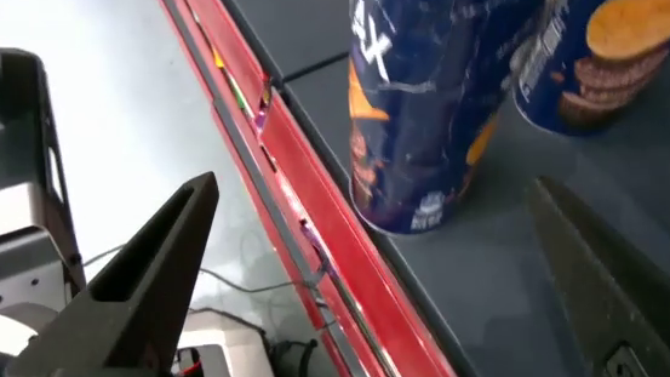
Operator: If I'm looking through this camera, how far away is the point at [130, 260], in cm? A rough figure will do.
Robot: 9 centimetres
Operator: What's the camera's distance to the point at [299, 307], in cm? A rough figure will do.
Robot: 115 centimetres
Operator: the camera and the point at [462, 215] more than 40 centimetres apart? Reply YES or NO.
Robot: NO
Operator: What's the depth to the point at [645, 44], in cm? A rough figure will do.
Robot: 19 centimetres
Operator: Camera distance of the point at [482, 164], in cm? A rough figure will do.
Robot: 25 centimetres
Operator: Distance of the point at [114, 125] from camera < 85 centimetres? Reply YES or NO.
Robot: NO
